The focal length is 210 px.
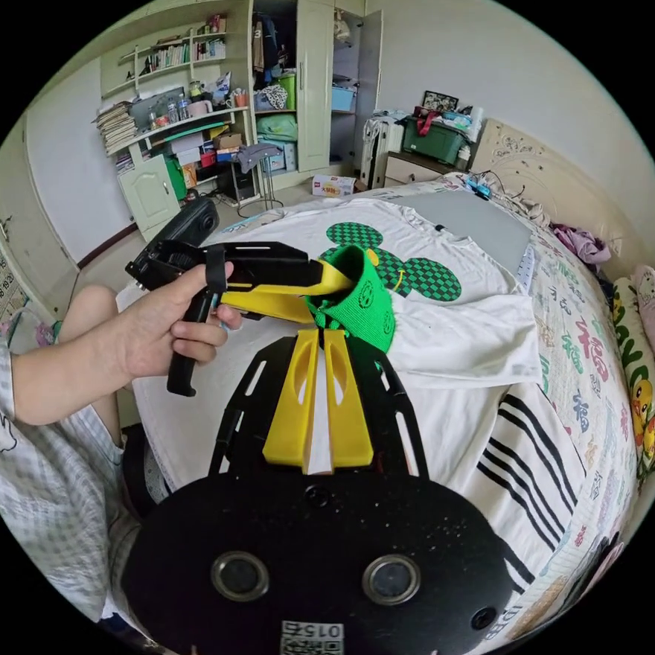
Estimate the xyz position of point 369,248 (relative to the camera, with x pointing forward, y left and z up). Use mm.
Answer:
(466, -99, 183)

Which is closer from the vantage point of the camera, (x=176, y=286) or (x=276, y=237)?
(x=176, y=286)

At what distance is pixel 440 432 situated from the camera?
23.5cm

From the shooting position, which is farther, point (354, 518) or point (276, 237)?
point (276, 237)

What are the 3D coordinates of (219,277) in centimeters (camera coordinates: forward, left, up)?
(13.6, 7.7, 3.7)

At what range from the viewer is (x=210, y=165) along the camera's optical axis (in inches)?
68.72

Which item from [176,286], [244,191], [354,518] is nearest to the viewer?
[354,518]

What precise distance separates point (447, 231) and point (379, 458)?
0.731 meters

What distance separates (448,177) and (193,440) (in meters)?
2.010

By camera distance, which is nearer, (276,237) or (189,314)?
(189,314)

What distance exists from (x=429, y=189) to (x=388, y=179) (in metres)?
1.072

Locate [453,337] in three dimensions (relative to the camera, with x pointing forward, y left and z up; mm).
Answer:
(325, -218, -16)

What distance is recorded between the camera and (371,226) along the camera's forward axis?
538 millimetres

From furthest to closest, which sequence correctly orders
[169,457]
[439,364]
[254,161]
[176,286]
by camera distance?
[254,161], [439,364], [169,457], [176,286]

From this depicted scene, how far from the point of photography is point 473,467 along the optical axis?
197 mm

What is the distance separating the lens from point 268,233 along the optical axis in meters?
0.490

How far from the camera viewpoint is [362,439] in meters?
0.062

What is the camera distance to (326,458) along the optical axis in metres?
0.216

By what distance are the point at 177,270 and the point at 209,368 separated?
0.588ft

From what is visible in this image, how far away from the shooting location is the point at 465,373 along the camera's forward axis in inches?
11.26

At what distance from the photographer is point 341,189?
196.0cm

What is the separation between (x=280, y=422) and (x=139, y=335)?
0.142m

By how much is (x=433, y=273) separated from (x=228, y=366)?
44.5 cm
